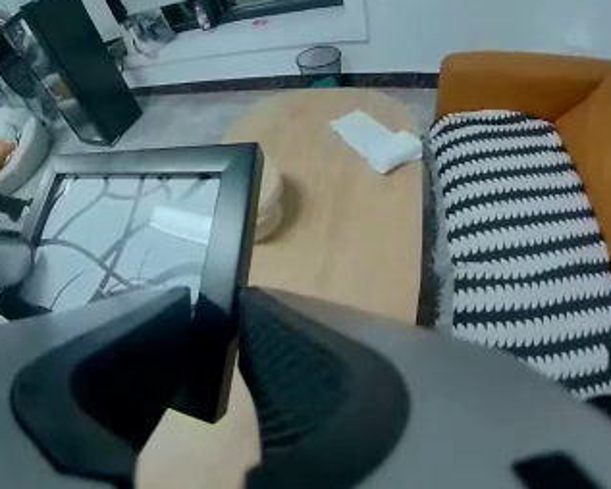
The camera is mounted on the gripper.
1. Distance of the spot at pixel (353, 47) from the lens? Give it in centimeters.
128.7 cm.
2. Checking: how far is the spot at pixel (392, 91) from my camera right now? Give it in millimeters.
1454 mm.
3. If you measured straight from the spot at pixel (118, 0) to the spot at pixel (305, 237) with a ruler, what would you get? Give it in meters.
2.399 m.
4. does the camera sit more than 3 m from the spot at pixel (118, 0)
No.
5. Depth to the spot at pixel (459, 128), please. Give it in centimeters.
74.4 cm.
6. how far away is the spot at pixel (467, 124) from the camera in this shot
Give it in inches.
29.0 in.
